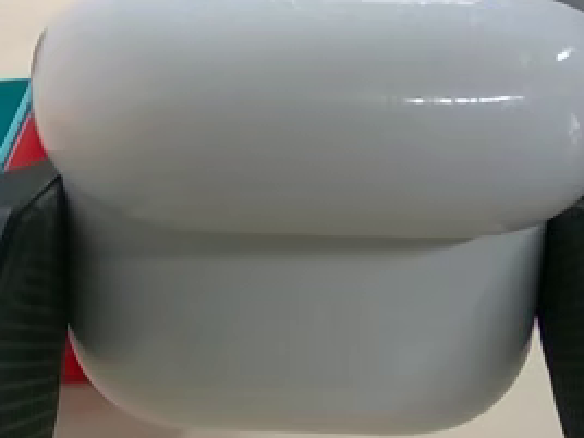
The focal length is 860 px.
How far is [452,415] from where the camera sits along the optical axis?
0.093m

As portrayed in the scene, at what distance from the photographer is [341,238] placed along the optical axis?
0.084m

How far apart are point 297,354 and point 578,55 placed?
3.9 cm

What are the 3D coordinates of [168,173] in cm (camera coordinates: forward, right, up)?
(7.6, -1.1, 0.4)

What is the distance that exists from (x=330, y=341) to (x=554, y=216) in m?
0.025

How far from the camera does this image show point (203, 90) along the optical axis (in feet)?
0.241

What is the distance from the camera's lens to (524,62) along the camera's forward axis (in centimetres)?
7.6

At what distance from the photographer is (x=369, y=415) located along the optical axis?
0.092 m

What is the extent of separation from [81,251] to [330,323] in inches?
1.04

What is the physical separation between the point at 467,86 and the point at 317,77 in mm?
13

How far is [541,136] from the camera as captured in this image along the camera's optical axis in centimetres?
7.5

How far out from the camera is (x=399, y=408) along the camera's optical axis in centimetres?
9.1

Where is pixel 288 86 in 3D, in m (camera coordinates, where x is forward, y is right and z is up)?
(0.074, 0.000, 0.012)

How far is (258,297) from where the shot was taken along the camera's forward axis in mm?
85

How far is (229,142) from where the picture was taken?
74 mm

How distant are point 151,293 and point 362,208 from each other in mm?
24

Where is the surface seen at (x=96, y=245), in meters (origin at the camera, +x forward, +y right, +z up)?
(0.087, -0.020, -0.003)
